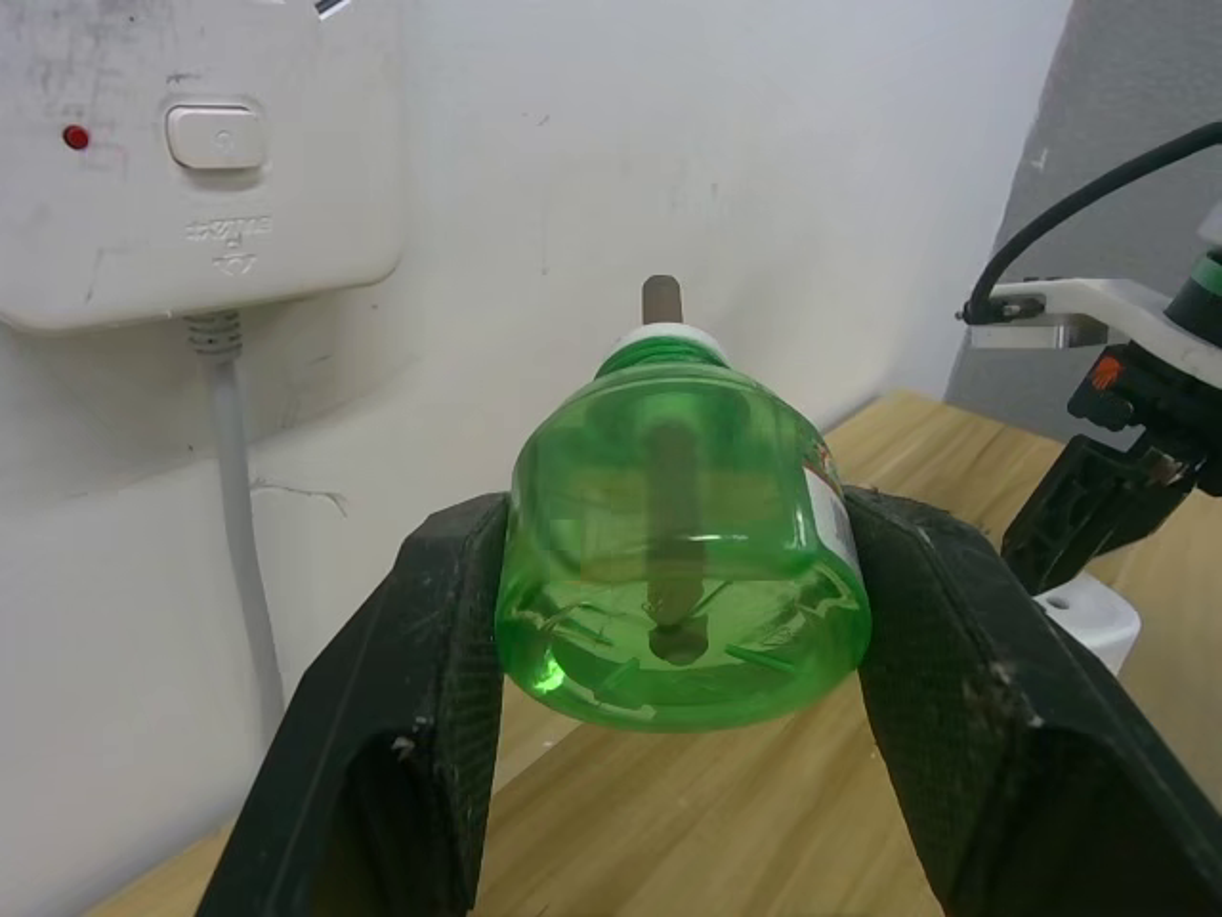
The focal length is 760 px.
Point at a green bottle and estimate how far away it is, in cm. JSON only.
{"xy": [684, 597], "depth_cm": 7.8}
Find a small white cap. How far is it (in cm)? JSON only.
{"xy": [663, 329], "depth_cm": 11.8}
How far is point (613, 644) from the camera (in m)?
0.083
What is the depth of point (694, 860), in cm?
24.7
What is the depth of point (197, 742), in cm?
23.1
